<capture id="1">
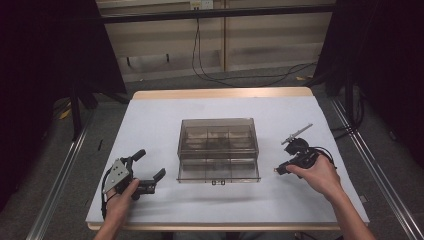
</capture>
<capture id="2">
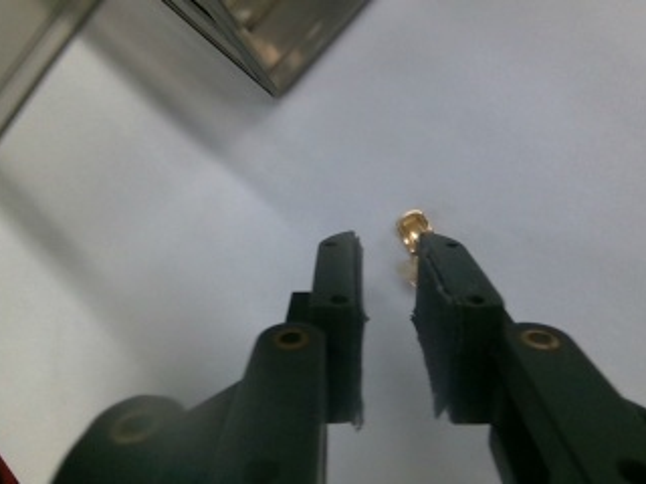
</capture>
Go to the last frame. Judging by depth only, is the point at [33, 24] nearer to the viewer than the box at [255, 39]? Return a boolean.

True

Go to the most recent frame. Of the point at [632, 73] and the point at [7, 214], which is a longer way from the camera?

The point at [7, 214].

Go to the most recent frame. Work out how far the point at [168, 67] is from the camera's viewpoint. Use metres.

0.162 m.

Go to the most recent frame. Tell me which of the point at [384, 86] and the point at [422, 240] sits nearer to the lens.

The point at [422, 240].

